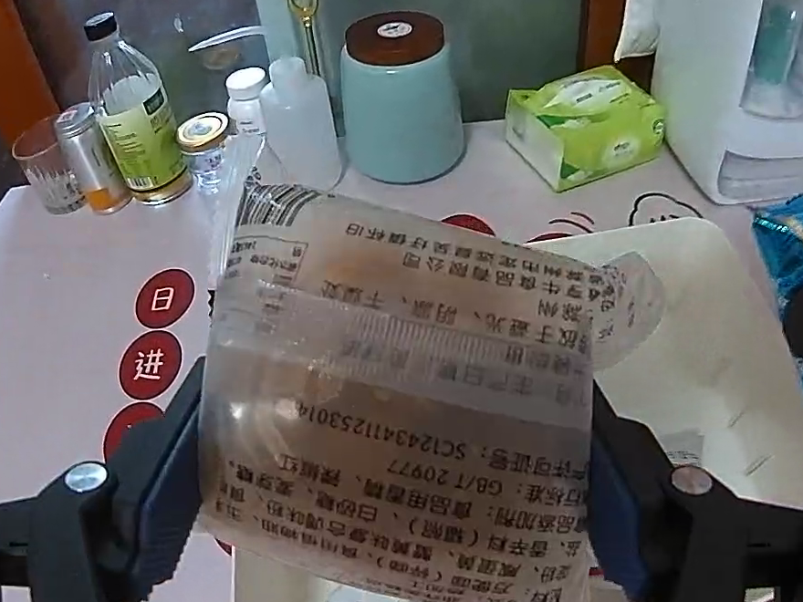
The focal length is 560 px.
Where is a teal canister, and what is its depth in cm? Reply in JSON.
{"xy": [401, 101], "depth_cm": 46.6}
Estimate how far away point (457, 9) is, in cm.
54.6
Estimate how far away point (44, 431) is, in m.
0.366
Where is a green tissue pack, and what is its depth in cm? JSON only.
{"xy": [584, 127], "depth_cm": 46.7}
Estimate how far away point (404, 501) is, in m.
0.085
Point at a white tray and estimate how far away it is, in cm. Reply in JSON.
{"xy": [715, 369], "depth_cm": 33.2}
